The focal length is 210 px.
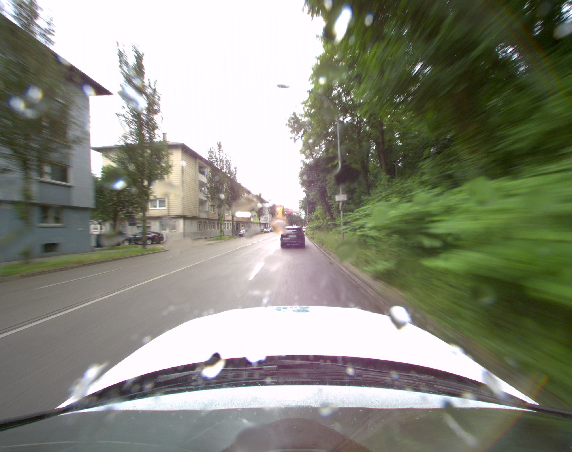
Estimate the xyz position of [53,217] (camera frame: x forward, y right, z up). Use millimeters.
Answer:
(13759, -15207, 450)

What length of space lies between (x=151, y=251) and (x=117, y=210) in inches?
264

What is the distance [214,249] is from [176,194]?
1642cm

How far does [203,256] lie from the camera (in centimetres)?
1210

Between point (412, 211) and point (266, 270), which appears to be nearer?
point (412, 211)

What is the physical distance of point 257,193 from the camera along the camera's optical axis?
209 feet

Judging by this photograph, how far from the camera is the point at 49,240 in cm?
1336

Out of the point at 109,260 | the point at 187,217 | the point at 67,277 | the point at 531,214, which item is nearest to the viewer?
the point at 531,214

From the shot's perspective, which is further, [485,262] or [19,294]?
[19,294]

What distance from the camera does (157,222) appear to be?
95.4ft

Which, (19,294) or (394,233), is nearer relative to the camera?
(394,233)

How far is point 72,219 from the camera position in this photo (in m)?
14.8

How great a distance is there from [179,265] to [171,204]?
23.1m

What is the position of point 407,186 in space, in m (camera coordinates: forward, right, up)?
(12.88, 7.07, 2.25)

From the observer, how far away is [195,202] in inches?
1296

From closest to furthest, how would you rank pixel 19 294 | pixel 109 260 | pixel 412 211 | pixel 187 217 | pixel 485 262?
pixel 485 262
pixel 412 211
pixel 19 294
pixel 109 260
pixel 187 217

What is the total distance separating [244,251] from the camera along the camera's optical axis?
1393 cm

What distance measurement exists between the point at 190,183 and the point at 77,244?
17.9 meters

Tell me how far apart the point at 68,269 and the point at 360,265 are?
12.7m

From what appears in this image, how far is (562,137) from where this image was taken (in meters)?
3.98

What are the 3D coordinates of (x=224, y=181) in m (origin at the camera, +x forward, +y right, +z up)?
(31.87, -9.70, 6.29)

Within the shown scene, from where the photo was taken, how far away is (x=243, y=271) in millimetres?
7691

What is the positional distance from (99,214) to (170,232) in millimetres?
7918
